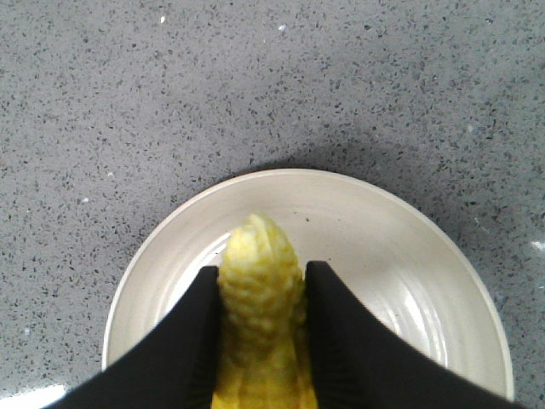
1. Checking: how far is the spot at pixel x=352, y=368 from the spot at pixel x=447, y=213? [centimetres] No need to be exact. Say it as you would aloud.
eighteen centimetres
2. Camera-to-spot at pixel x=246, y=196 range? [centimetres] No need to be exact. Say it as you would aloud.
twenty-two centimetres
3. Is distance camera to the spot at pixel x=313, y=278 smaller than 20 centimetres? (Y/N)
Y
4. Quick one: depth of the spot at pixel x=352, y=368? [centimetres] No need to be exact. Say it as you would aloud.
seven centimetres
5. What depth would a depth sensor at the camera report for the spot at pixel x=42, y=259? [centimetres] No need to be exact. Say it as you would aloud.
twenty-six centimetres
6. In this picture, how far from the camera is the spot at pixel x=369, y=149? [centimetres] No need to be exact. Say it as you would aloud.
twenty-three centimetres
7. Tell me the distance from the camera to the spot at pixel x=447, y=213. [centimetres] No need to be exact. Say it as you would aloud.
twenty-three centimetres
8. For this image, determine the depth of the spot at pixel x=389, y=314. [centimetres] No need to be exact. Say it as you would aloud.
twenty-two centimetres
